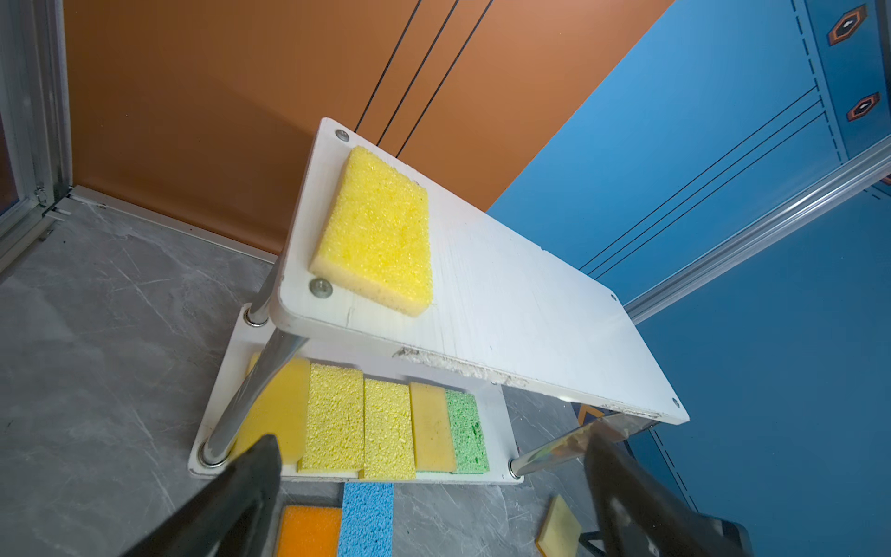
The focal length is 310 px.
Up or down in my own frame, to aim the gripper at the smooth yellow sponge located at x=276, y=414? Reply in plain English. In the gripper frame, the vertical direction toward the smooth yellow sponge located at x=276, y=414 is down.
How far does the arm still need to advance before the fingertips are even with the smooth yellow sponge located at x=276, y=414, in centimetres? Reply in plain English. The smooth yellow sponge located at x=276, y=414 lies ahead of the gripper tips, along the gripper axis, by 19.0 cm.
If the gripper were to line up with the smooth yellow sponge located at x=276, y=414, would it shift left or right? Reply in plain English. For alignment with the smooth yellow sponge located at x=276, y=414, the direction of travel is left.
